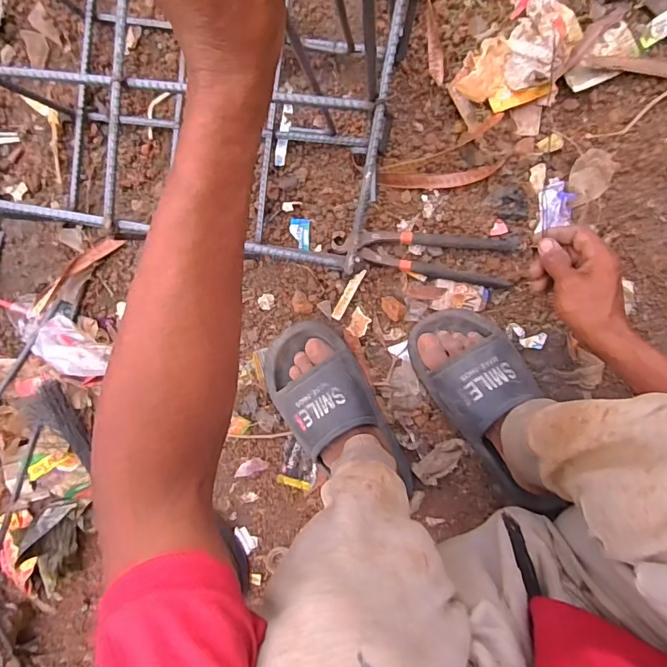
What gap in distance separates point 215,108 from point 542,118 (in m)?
0.494

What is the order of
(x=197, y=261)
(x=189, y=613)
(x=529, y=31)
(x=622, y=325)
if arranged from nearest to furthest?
(x=189, y=613)
(x=197, y=261)
(x=622, y=325)
(x=529, y=31)

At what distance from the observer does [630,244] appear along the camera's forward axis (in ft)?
1.808

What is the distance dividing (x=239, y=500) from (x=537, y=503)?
0.395 metres

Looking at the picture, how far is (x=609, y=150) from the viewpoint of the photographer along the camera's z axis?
54.4 centimetres

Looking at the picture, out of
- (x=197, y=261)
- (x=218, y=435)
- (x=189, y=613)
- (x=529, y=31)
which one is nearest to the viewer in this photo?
(x=189, y=613)

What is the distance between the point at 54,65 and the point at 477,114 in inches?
21.12

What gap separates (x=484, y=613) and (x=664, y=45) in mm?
632

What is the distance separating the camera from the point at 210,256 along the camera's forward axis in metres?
0.235

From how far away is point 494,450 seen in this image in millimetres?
548

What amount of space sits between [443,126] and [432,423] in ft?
1.231

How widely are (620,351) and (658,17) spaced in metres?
0.401

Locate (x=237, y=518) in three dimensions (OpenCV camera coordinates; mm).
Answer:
(-137, 264, 658)

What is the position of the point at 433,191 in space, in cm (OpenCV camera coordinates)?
(12.4, -17.6, 57.0)

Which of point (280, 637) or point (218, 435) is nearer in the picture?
point (280, 637)

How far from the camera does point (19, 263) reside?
0.627 metres

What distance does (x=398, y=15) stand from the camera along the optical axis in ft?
1.268

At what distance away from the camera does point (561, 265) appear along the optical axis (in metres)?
0.452

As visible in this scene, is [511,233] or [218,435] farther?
[511,233]

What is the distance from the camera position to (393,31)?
1.271ft

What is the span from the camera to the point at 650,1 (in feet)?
1.704

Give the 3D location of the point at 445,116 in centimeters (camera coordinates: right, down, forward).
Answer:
(13.8, -26.7, 56.9)

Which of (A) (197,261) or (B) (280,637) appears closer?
(B) (280,637)
